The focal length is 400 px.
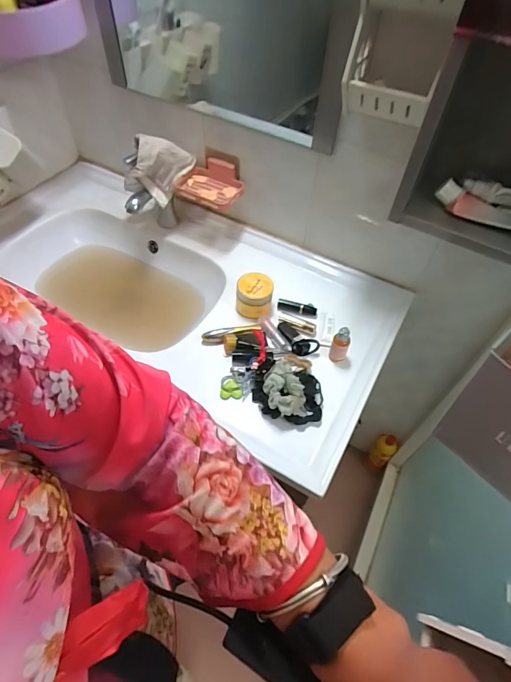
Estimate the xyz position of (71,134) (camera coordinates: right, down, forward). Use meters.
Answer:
(-0.430, -0.483, 0.924)

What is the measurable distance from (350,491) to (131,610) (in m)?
1.147

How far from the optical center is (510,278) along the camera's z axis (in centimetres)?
66.9

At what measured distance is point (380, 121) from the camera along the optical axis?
53.8 centimetres

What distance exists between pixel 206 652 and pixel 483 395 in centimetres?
121.5

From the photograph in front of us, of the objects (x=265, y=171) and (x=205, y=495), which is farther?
(x=265, y=171)

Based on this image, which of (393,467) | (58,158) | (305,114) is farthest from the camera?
(305,114)

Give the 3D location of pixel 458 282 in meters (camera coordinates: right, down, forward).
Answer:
(0.373, -0.108, 0.729)

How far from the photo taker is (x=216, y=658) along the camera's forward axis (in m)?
1.104

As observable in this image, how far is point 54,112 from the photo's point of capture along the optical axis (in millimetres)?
885

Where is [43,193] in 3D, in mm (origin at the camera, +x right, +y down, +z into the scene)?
(-507, -352, 944)

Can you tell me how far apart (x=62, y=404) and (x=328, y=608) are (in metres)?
0.197

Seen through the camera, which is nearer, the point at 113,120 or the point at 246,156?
the point at 246,156

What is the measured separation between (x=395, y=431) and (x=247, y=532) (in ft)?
3.456

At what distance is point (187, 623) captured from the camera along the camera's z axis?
3.816 feet

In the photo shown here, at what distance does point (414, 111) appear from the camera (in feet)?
1.608

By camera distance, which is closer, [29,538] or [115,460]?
[29,538]

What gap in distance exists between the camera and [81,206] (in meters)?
0.929

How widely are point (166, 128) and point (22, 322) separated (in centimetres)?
72.9

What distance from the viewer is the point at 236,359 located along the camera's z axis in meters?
0.697

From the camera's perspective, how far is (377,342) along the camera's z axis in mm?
713

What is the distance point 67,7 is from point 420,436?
3.895 ft

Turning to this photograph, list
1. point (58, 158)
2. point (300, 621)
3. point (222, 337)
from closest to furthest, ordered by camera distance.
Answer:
point (300, 621), point (222, 337), point (58, 158)
